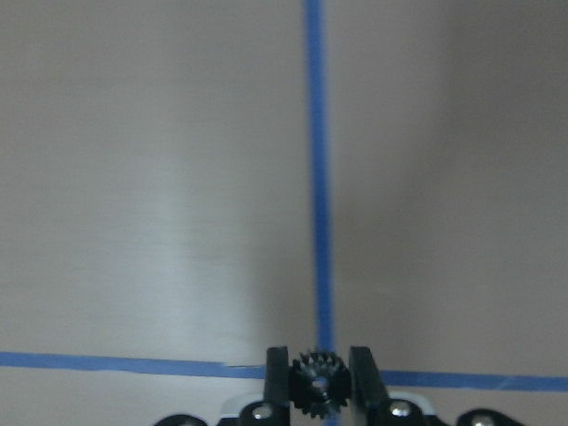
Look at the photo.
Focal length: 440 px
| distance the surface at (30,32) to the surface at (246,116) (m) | 0.125 |
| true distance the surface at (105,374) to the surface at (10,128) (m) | 0.159 |
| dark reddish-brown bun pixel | Not in the image |
